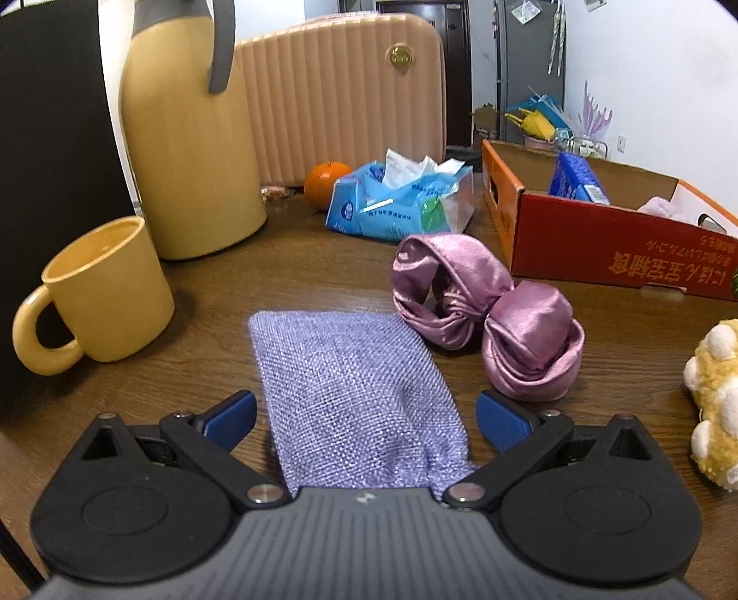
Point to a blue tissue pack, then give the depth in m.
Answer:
[401,203], 0.296 m

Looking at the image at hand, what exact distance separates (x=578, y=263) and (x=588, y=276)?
17 millimetres

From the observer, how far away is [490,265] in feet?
0.58

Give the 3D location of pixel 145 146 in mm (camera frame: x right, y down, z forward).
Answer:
(-209, -153, 250)

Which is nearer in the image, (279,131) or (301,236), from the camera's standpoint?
(301,236)

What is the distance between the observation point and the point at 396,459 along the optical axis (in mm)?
116

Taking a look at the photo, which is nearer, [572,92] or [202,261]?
[202,261]

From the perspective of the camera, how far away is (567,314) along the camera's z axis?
5.37 inches

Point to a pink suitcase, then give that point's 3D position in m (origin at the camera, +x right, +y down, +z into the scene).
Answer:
(342, 93), at (-0.031, -0.261, 0.360)

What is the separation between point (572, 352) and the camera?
13.5 cm

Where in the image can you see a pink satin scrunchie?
(485, 314)

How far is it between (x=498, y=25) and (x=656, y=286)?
9.560ft

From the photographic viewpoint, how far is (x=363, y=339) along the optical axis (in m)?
0.16

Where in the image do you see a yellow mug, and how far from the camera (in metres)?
[92, 296], 0.175 metres

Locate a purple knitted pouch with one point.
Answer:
[355,393]

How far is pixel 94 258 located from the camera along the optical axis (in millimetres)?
225

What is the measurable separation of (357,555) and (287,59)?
468mm

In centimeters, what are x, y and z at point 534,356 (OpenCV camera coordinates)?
(7.2, 2.1, 13.6)

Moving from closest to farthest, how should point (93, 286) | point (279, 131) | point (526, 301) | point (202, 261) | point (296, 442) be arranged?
1. point (296, 442)
2. point (526, 301)
3. point (93, 286)
4. point (202, 261)
5. point (279, 131)

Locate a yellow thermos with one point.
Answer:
(185, 139)

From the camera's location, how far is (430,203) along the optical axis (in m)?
0.29

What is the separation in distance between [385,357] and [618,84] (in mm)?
2090

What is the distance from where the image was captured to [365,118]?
376 millimetres
